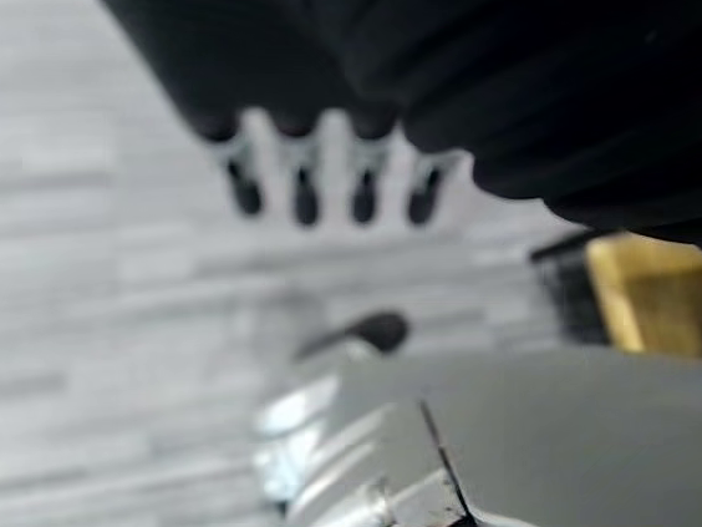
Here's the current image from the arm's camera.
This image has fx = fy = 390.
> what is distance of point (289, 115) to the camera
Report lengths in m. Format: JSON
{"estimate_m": 0.114}
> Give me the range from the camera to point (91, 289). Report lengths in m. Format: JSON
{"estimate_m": 0.532}
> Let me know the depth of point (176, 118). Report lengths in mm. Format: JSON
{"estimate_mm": 614}
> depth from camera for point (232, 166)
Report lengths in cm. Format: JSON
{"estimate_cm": 13.9}
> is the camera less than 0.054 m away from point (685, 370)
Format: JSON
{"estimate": false}
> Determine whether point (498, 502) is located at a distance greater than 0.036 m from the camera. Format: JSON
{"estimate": true}
